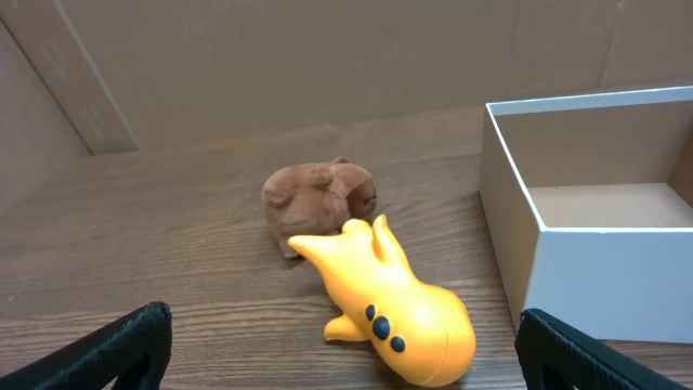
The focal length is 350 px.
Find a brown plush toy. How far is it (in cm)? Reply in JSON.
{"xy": [318, 194], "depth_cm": 32.7}
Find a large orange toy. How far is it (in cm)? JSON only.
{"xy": [405, 314], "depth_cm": 20.4}
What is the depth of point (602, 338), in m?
0.233
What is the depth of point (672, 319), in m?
0.210
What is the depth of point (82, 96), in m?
0.604
